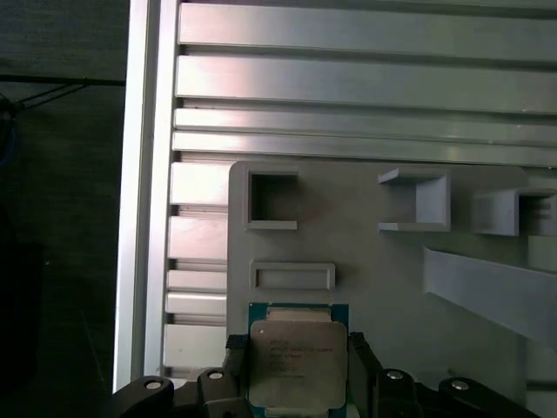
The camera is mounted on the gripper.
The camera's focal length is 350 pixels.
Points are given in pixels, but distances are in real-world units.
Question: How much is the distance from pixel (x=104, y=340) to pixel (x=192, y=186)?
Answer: 105.6 cm.

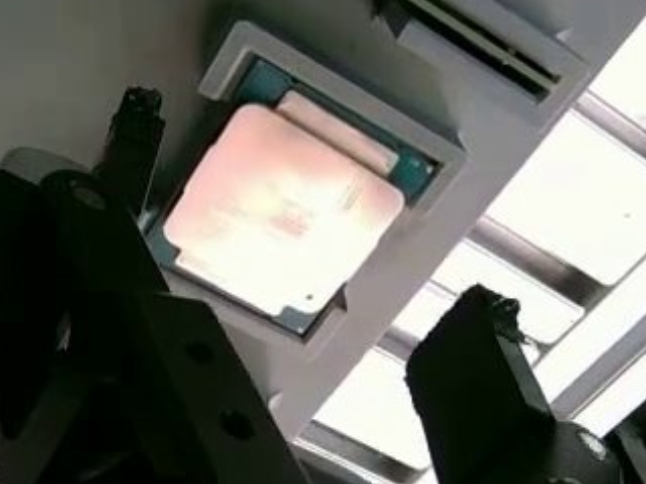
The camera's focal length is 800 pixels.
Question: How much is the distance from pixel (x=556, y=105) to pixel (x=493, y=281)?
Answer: 6.8 cm.

